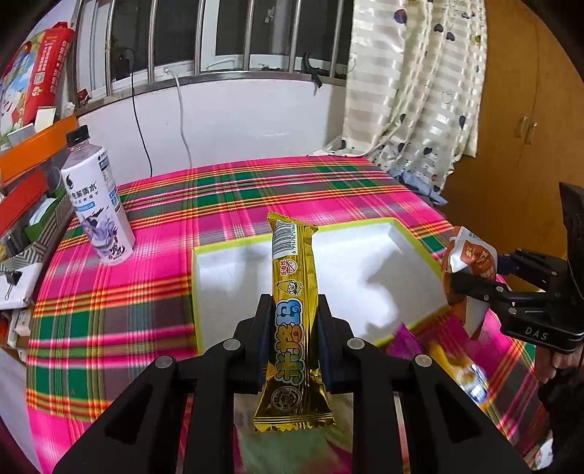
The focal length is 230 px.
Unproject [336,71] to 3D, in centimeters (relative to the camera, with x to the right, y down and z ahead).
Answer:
(15.6, -58.3, 57.7)

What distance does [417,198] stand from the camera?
44.5cm

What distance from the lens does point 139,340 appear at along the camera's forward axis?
17.5 centimetres

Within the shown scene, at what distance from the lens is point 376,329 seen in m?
0.209

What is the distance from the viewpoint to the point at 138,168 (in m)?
0.560

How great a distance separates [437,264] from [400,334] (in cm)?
12.9

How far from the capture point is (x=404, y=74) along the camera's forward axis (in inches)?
18.97

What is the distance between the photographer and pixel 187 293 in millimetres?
226

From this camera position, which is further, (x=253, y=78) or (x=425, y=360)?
(x=253, y=78)

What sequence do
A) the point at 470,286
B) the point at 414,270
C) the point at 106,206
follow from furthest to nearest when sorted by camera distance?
the point at 414,270, the point at 106,206, the point at 470,286

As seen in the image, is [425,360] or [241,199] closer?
[425,360]

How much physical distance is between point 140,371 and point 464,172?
4.000 feet

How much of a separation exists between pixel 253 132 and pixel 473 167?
3.116 feet

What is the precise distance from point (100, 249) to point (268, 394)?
0.274m

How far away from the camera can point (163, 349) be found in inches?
6.85

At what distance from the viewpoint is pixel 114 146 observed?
47.5 centimetres

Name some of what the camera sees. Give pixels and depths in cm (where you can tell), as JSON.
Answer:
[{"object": "worktop", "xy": [110, 314], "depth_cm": 18.7}, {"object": "water bottle", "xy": [97, 208]}, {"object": "long snack bar", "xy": [294, 321], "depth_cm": 9.8}]

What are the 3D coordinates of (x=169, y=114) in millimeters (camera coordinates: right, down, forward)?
(-346, -376, 496)
